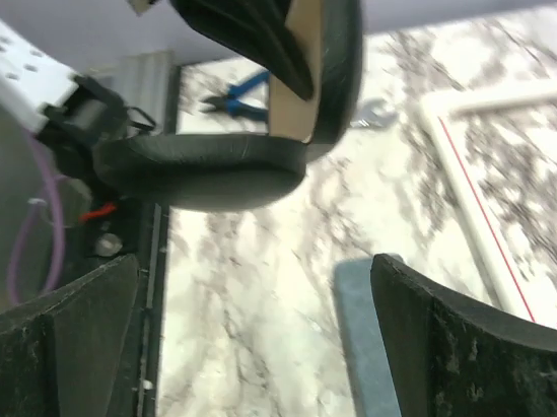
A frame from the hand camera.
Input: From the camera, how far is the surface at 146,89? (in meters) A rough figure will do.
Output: Approximately 0.62 m.
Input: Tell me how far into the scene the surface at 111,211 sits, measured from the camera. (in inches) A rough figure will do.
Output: Approximately 19 in.
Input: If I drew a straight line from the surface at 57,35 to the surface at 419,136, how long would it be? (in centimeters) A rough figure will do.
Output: Approximately 58 cm.
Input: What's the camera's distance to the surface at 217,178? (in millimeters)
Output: Approximately 100 mm.
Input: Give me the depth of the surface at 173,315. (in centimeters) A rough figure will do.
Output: Approximately 40 cm.
